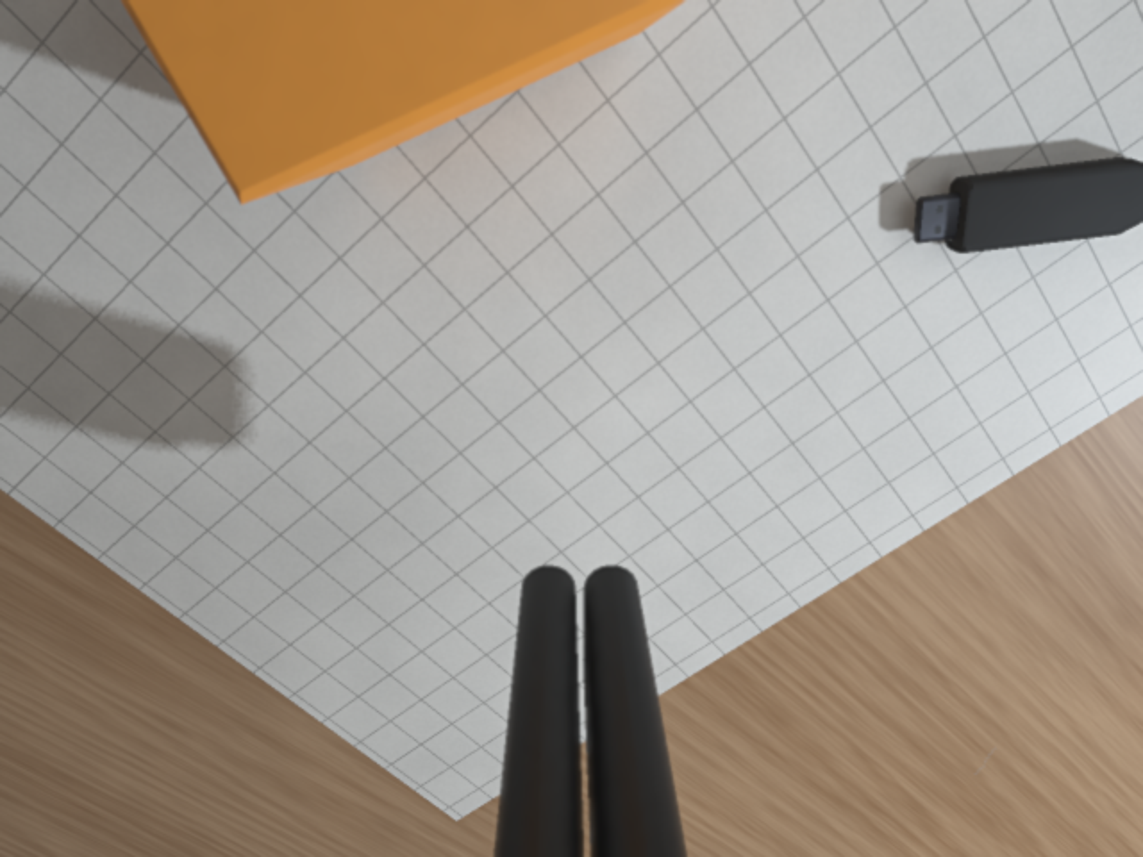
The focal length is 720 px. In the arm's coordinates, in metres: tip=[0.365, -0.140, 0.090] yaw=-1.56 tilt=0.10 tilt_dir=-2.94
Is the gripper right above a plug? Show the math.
Plug: pixel (1034, 206)
Where the gripper would land: (571, 475)
Offset right in the image ≈ 0.081 m
Offset up in the image ≈ 0.057 m
Image right, in the arm's axes = (cos(yaw), sin(yaw)) = (cos(-1.56), sin(-1.56)) = (0.011, -1.000)
Image up, in the arm's axes = (-sin(yaw), cos(yaw)) = (1.000, 0.011)
Move = offset right × image right + offset up × image up = 0.081 × (0.011, -1.000) + 0.057 × (1.000, 0.011) = (0.058, -0.080) m
Goal = tip + move = (0.365, -0.140) + (0.058, -0.080) = (0.423, -0.220) m
Distance to move = √(0.058² + (-0.080)²) = 0.099 m
Lined up (within 0.02 m)? 0.099 ≥ 0.02, so no
